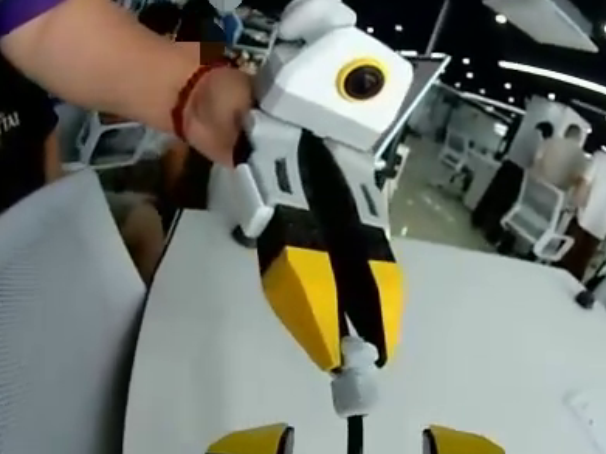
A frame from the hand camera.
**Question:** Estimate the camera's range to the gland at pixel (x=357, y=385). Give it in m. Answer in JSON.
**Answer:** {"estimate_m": 0.10}

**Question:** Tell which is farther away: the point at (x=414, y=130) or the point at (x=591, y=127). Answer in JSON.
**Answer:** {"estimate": "point at (x=414, y=130)"}

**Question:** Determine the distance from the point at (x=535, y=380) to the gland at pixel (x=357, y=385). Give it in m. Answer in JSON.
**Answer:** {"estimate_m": 0.45}

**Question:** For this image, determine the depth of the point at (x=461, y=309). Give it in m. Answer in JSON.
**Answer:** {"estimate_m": 0.49}

